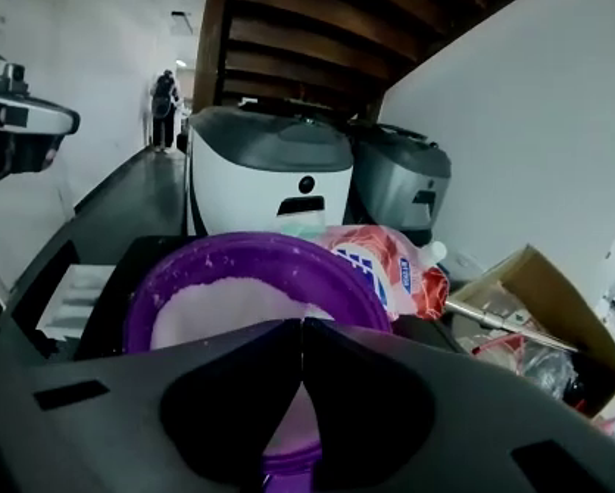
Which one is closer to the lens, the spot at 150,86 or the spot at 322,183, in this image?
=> The spot at 322,183 is closer.
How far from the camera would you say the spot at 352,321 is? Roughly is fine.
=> I'd estimate 19 cm.
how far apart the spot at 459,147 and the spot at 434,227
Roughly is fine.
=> 49 cm
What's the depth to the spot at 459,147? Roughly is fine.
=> Its depth is about 102 cm.
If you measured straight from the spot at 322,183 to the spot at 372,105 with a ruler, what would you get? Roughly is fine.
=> It comes to 155 cm.
